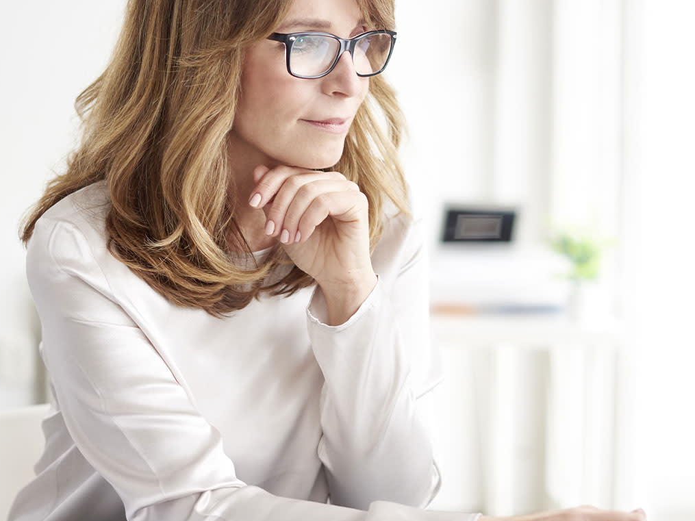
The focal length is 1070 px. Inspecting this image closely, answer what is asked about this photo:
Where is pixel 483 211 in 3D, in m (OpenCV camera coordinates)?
(0.36, -0.13, 2.83)

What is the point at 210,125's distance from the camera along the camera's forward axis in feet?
3.97

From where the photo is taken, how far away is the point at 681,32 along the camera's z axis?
273cm

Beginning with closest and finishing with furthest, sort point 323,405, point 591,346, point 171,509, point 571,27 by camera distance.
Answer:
1. point 171,509
2. point 323,405
3. point 591,346
4. point 571,27

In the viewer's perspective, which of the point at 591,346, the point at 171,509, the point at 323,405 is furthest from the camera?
the point at 591,346

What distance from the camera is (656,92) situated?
2.81 metres

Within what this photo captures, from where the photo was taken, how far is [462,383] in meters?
3.48

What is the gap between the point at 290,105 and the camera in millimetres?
1212

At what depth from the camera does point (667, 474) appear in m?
2.85

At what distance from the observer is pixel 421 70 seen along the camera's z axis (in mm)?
3332

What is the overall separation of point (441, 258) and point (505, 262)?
0.53 feet

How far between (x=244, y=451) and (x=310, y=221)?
28cm

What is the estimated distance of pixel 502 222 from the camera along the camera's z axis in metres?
2.84

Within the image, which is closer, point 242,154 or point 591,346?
point 242,154

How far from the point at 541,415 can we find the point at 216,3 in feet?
8.14

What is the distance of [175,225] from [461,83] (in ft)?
7.41

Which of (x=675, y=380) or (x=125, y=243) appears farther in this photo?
(x=675, y=380)

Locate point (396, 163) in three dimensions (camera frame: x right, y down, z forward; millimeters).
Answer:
(66, -131, 1449)

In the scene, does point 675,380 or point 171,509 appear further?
point 675,380

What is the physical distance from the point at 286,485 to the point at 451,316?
4.53ft

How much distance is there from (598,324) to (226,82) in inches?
64.4

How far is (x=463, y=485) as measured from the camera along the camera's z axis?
3.48m

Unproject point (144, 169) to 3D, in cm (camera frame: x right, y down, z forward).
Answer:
(-24, -11, 125)
